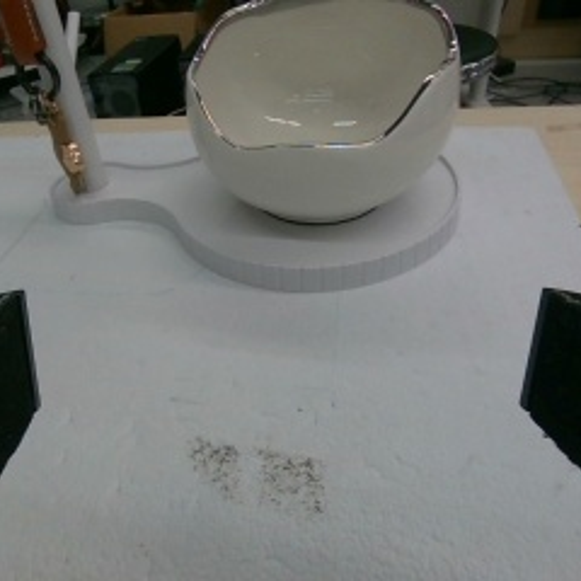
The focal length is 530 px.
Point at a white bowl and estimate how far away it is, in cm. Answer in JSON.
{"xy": [323, 102], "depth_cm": 31.5}
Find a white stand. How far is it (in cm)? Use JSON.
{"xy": [340, 238], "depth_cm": 27.0}
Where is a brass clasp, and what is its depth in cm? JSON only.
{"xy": [66, 146], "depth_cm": 31.5}
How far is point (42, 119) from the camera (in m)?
0.304
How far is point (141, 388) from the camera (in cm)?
22.7
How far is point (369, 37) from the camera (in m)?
0.281
